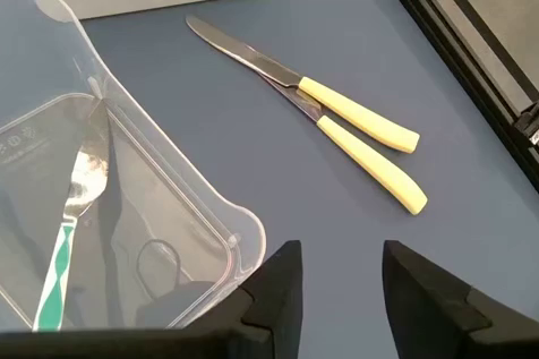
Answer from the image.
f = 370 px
Operator: Moving sideways at a steady speed, the matching pale yellow handle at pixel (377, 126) would exit the picture quickest by heading which way, left or right?
Robot: right
Operator: Is the pixel column number of the matching pale yellow handle lower than that of the image's centre column?
Robot: no
